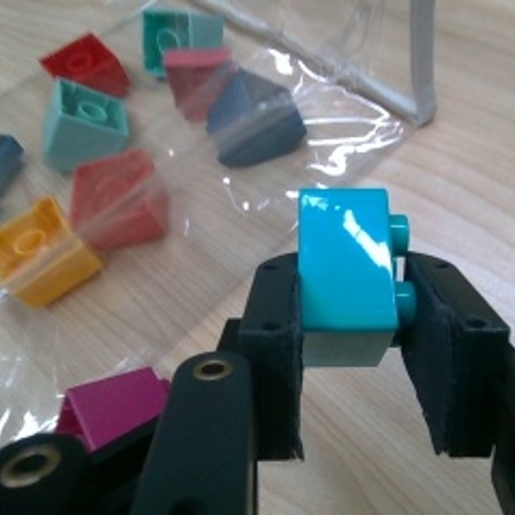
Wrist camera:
how big is the teal brick near 346,271 lengthwise
Answer: 4.1cm
To grasp the teal brick near 346,271, what opening width is needed?
Answer: 2.0cm
Which is nearer to us in this shot, the teal brick near 346,271 or the yellow brick near 37,252?
Answer: The teal brick
